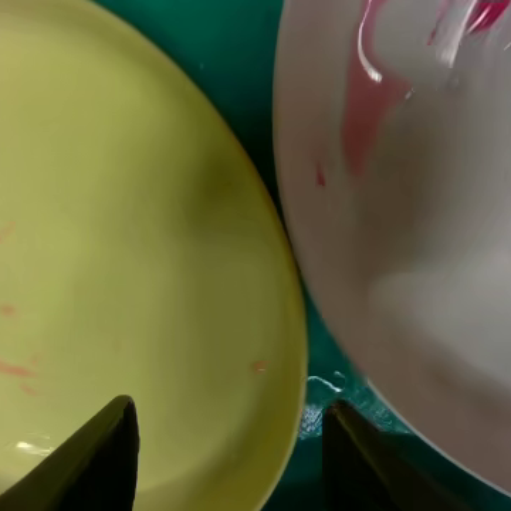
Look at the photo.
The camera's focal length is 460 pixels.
Operator: How far do you have to raise or lower the gripper, in its own frame, to point straight at the yellow plate @ [34, 257] in m? No need to be exact. Just the number. Positive means up.
Robot: 0.01
Operator: The yellow plate @ [34, 257]: still ahead of the fingertips after they advance 0.1 meters in the direction they face? Answer yes or no.
Robot: No
Operator: Which direction, left or right, aligns the end effector with the yellow plate @ [34, 257]?
Robot: left
